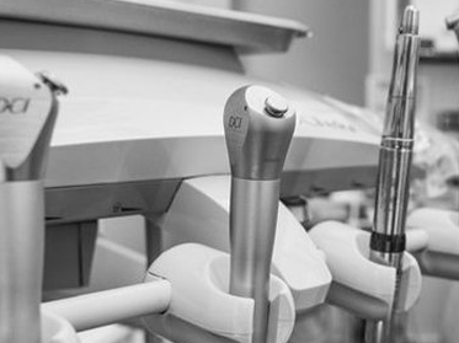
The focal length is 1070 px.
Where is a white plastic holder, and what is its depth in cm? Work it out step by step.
Position in the image: (217, 235)
Edge pixels: (174, 197), (329, 282)
Size in pixels = sqrt((329 - 174)^2 + (282 - 197)^2) = 177 px
Actual size: about 8.2 cm
Distance from the camera = focal length * actual size / size in pixels = 1070 * 8.2 / 177 = 49.6 cm
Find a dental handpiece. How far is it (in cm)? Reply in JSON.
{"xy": [9, 224], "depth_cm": 41.5}
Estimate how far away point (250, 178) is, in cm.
45.6
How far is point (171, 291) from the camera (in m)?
0.471
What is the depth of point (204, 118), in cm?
51.1
